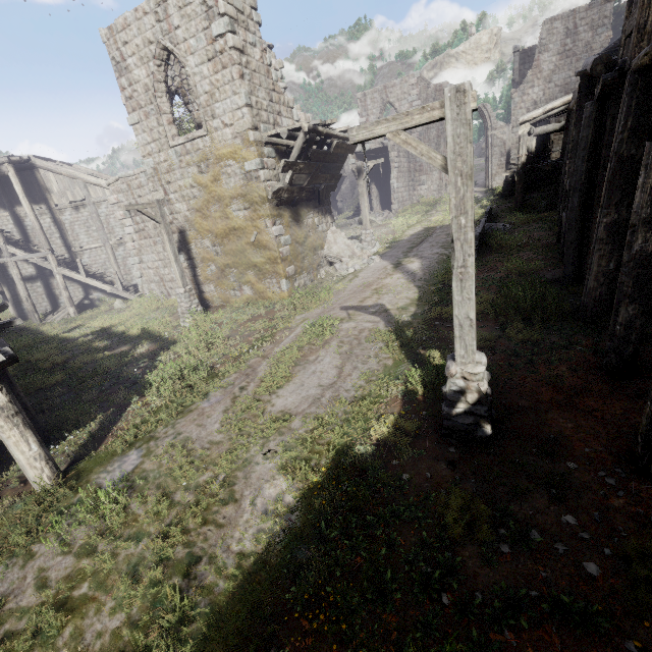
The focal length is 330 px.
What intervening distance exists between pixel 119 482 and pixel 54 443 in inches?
141

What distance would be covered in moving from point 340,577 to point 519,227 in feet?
60.0

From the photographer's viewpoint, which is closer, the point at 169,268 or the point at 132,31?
the point at 132,31

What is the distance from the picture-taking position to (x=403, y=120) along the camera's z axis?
409cm

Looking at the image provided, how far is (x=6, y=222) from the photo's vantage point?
22.0m

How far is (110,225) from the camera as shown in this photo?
75.5 ft

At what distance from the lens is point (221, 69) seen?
1138cm

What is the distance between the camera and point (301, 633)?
3273mm

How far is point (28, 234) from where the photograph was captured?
22391 mm

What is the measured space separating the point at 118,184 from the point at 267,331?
13339mm

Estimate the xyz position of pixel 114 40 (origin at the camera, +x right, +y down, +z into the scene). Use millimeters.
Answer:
(-8227, -11121, 12688)

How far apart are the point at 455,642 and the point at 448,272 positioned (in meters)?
11.0

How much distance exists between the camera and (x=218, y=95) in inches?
464

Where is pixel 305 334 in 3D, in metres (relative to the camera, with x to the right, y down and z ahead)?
(-0.64, 0.27, 10.00)

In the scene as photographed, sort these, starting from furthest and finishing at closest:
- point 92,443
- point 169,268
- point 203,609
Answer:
point 169,268 > point 92,443 > point 203,609

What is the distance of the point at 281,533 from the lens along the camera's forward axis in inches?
167

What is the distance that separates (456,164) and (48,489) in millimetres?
8467

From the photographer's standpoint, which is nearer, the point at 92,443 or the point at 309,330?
the point at 92,443

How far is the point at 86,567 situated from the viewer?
4266mm

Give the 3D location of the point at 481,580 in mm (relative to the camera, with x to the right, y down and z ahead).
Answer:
(1624, 2657, 3408)

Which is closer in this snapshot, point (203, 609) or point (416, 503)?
point (203, 609)

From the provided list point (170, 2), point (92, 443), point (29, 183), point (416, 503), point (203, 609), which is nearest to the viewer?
point (203, 609)

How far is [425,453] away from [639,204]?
16.2 feet
